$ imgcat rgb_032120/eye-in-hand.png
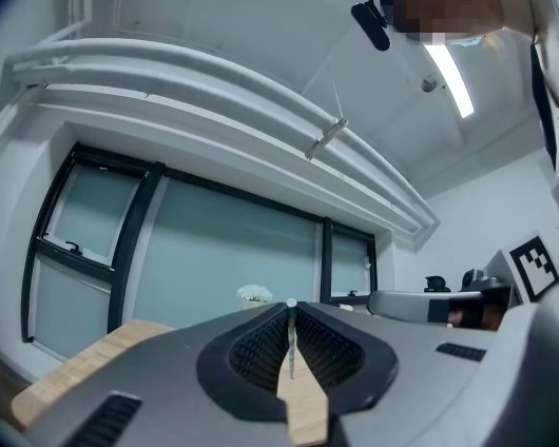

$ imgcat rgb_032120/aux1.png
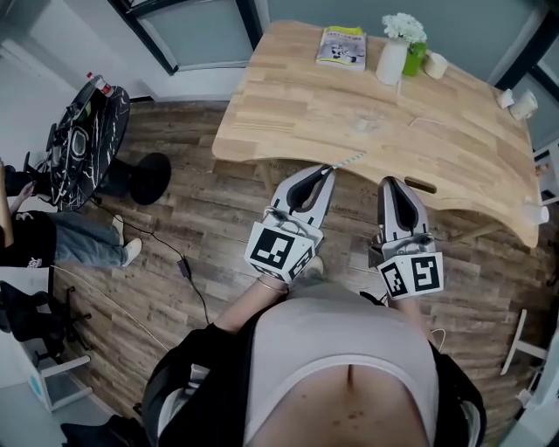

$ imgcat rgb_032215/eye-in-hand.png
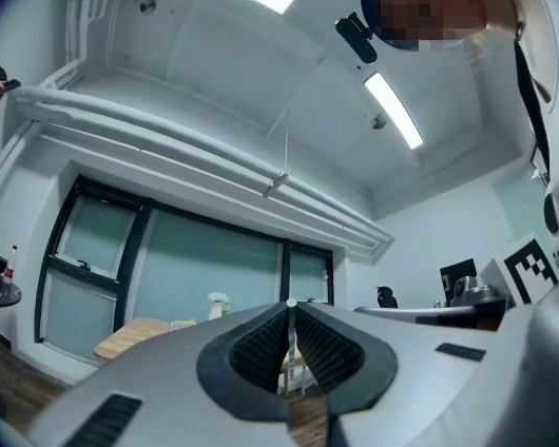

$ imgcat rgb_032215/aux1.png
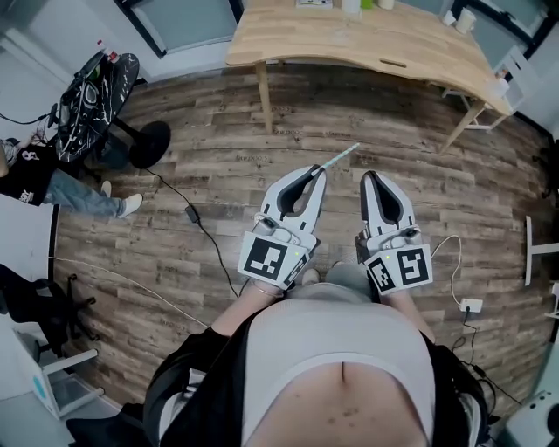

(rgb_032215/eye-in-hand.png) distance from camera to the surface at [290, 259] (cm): 213.9
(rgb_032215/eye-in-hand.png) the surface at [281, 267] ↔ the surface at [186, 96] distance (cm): 254.7
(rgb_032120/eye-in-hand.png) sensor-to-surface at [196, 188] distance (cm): 123.4
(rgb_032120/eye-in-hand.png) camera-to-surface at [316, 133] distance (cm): 103.7
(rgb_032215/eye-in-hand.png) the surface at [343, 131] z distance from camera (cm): 210.4
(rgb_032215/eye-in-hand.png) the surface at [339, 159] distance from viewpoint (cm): 261.5
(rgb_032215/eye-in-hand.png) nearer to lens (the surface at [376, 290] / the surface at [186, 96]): surface at [186, 96]
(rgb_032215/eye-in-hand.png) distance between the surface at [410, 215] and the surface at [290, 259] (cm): 236.6
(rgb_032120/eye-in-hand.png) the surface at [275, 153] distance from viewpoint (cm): 118.7
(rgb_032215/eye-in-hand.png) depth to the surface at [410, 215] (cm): 242.8
